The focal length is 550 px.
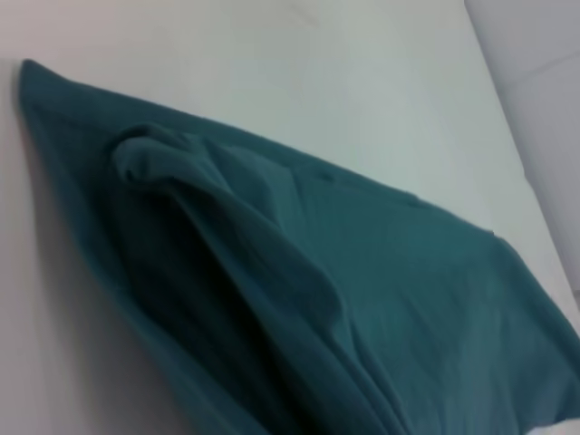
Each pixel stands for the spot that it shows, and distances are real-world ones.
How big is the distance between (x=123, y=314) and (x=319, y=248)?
157mm

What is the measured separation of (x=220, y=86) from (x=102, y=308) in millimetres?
169

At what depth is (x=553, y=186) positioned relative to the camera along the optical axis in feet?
3.01

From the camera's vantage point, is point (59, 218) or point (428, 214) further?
point (428, 214)

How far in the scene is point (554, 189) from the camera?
36.05 inches

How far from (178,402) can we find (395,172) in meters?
0.32

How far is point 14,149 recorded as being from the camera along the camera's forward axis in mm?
215

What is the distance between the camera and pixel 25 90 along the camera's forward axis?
22.6 cm

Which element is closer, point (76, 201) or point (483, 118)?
point (76, 201)

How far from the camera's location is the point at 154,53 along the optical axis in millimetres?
300

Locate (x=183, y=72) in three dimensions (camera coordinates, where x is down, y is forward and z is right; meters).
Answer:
(-0.084, 0.313, -0.057)

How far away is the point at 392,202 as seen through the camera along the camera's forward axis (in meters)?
0.45

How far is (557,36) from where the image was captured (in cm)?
94.8

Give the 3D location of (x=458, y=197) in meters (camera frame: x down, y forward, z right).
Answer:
(-0.026, 0.602, 0.189)

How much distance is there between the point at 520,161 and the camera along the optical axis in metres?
0.92

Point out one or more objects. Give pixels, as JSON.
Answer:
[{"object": "shirt", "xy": [299, 290]}]

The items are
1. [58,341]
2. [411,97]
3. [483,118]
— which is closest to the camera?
[58,341]

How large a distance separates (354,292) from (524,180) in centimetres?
62.7
